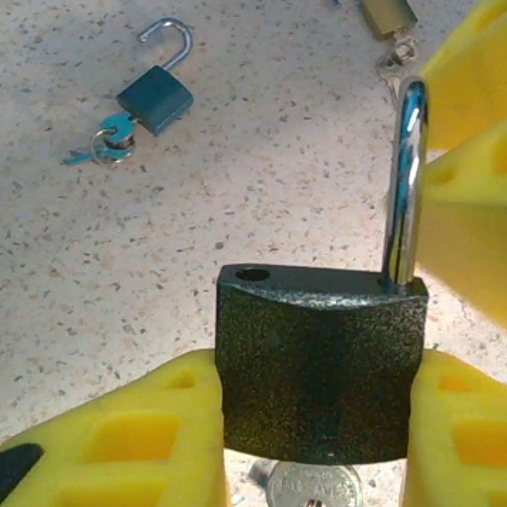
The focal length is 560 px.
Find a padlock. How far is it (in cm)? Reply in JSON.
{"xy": [318, 346], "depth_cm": 7.9}
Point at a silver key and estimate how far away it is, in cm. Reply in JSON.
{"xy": [331, 492], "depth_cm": 8.8}
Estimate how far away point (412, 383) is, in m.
0.082
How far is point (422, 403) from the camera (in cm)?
7.4
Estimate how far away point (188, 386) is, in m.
0.081
